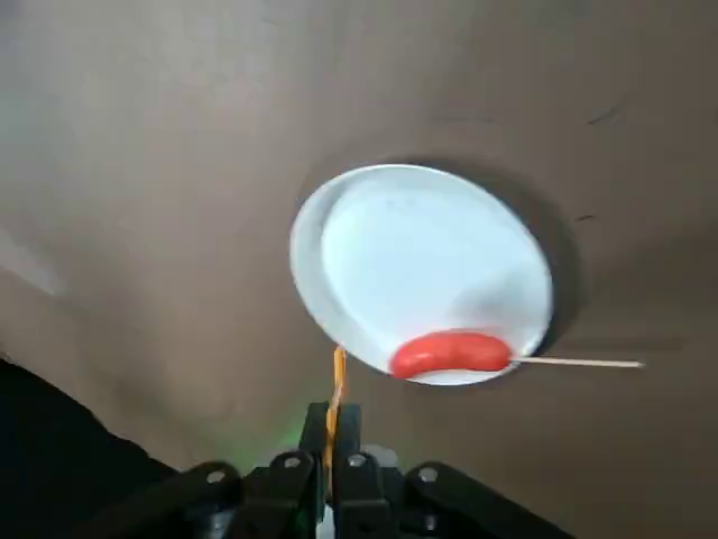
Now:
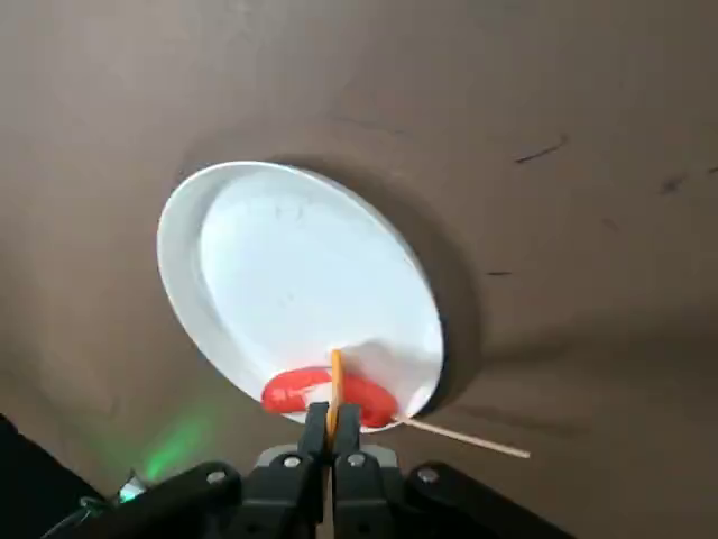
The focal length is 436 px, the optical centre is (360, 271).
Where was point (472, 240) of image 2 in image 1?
[561, 195]
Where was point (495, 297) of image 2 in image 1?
[587, 238]
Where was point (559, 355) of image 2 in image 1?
[651, 277]
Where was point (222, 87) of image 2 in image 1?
[335, 114]
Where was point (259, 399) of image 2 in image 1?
[385, 369]
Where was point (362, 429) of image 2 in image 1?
[481, 377]
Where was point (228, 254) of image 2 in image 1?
[347, 249]
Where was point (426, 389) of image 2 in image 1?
[539, 330]
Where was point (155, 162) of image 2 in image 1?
[278, 186]
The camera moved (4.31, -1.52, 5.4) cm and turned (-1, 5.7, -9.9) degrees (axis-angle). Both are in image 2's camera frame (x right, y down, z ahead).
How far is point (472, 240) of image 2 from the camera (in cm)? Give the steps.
Same point in image 1: (561, 195)
Lens distortion: small
Without the rotation = (561, 195) rotated by (1, -5.7, 9.9) degrees = (521, 221)
Shift in x = 521 - 472 = 49 px
Pixels from centre = 521 - 360 = 161 px
Depth = (focal length * move right - pixels from centre * move ahead) / shift = (436 * 4.31 - 161 * 5.4) / 49 = (1879.16 - 869.4) / 49 = 1009.76 / 49 = 20.6 cm
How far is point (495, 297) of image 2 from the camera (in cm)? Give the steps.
Same point in image 1: (587, 238)
Lens distortion: small
Without the rotation = (587, 238) rotated by (1, -5.7, 9.9) degrees = (538, 266)
Shift in x = 538 - 495 = 43 px
Pixels from centre = 538 - 360 = 178 px
Depth = (focal length * move right - pixels from centre * move ahead) / shift = (436 * 4.31 - 178 * 5.4) / 43 = (1879.16 - 961.2) / 43 = 917.96 / 43 = 21.3 cm
